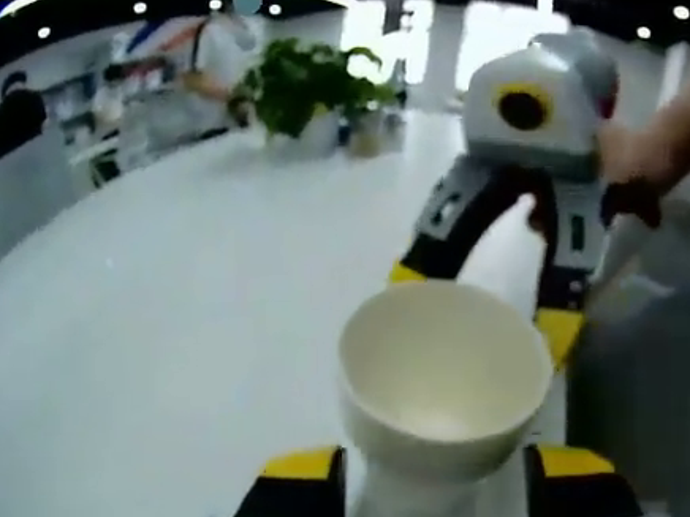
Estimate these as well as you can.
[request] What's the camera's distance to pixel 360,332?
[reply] Around 11.1 cm.
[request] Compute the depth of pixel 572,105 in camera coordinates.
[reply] Around 12.2 cm.
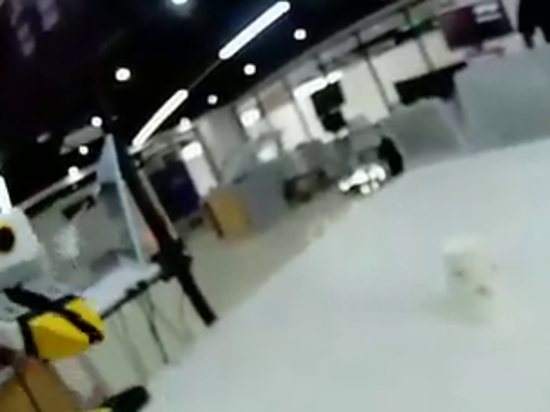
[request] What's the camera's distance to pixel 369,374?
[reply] Around 36.0 cm.
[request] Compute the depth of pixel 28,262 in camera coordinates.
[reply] Around 29.2 cm.
